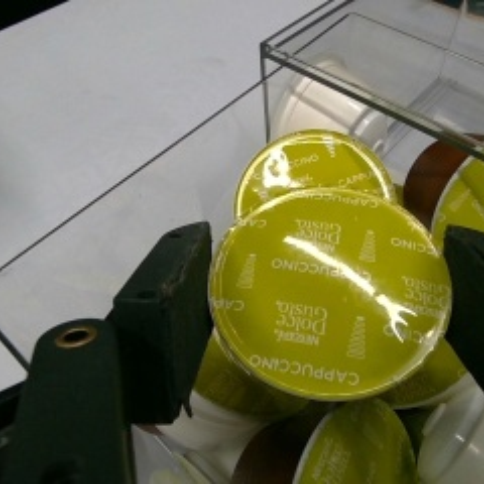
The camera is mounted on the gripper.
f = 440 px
check: width of the yellow-lidded capsule < 12 cm?
Yes
